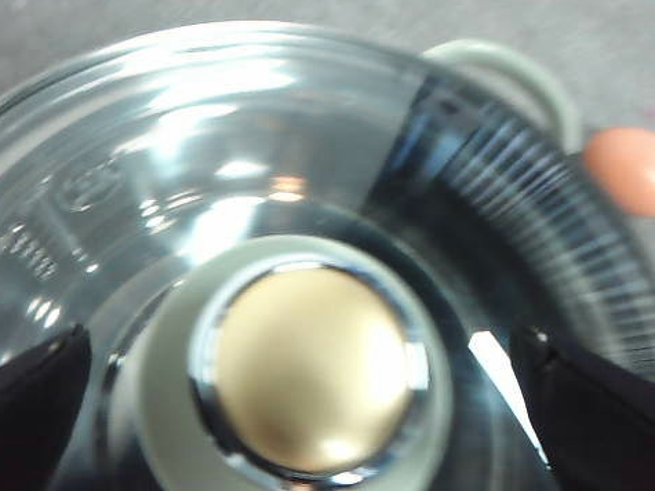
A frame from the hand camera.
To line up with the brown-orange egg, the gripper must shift right.
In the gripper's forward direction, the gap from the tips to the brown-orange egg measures 21 centimeters.
